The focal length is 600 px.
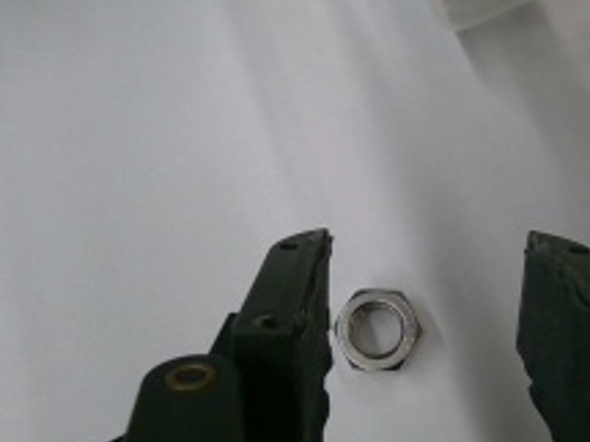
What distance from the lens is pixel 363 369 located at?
16.0cm

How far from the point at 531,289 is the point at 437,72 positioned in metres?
0.104

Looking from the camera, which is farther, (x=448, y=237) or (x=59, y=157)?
(x=59, y=157)

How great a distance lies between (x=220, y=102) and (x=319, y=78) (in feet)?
0.108

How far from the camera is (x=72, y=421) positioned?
180 millimetres

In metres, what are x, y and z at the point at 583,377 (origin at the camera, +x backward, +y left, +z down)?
(-0.074, -0.038, 0.021)

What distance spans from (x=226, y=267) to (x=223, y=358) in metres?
0.108

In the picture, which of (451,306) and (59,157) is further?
(59,157)

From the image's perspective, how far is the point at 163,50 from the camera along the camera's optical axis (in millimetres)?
209

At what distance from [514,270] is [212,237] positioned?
89 mm

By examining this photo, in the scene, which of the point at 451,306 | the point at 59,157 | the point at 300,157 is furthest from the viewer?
the point at 59,157

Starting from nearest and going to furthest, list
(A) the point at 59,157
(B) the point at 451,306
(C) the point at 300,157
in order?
(B) the point at 451,306, (C) the point at 300,157, (A) the point at 59,157

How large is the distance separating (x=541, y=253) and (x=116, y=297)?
13.5cm

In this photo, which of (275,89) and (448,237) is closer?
(448,237)

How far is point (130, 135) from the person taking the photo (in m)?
0.202

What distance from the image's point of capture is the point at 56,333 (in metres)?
0.189

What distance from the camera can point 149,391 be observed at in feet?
0.225

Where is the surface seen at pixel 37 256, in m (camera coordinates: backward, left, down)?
(-0.198, 0.080, 0.011)

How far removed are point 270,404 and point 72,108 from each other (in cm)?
16.5

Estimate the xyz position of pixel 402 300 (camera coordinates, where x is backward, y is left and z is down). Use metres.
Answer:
(-0.158, -0.029, 0.021)

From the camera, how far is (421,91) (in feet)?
0.594

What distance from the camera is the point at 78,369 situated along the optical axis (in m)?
0.184

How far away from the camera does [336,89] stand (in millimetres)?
189
